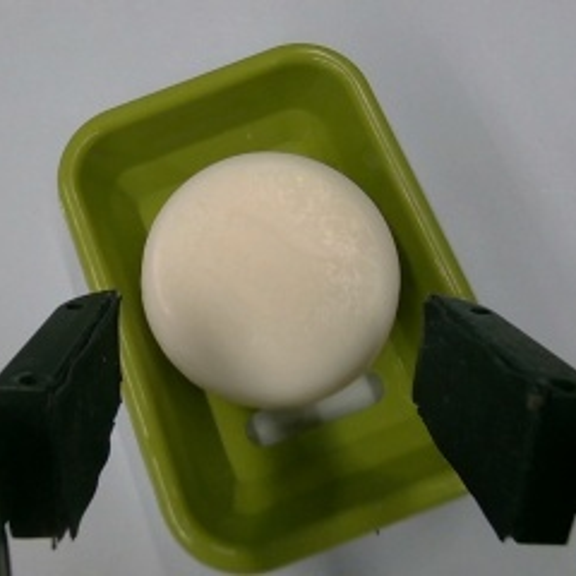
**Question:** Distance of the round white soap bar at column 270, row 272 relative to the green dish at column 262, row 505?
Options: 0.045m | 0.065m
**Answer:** 0.065m

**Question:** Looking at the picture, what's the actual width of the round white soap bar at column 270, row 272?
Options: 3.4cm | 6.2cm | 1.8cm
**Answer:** 6.2cm

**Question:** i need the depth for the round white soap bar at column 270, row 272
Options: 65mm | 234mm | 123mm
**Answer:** 123mm

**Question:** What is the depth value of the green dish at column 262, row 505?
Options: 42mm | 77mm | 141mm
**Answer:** 141mm

